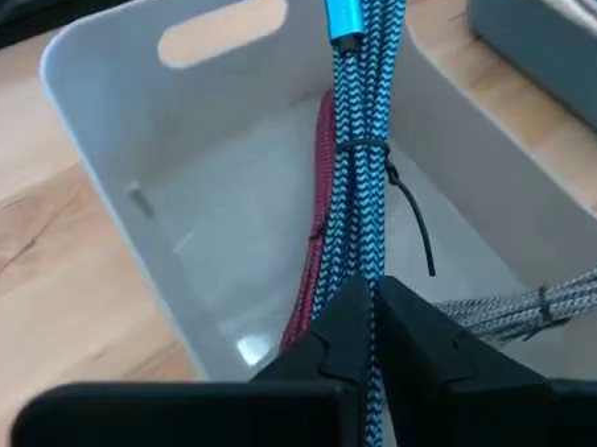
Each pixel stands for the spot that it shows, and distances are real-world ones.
(1) I'd like to know the distance between pixel 440,296 and pixel 102,69.
Solution: roughly 16.3 centimeters
(2) Between pixel 102,69 and pixel 192,268, which is at greater depth?
Solution: pixel 192,268
(3) distance camera pixel 320,4
Solution: roughly 18.8 centimeters
(4) How far does the camera sit from pixel 227,356?
Solution: roughly 17.4 centimeters
(5) What depth would a depth sensor at the camera report for the light grey bin @ 107,140?
Solution: roughly 17.8 centimeters
(6) How far off is pixel 440,296 from whoever took this picture?
Solution: roughly 18.6 centimeters
(7) Let me know the depth of pixel 575,190.
Solution: roughly 22.0 centimeters
(8) Give me the depth of pixel 455,166.
Solution: roughly 19.3 centimeters
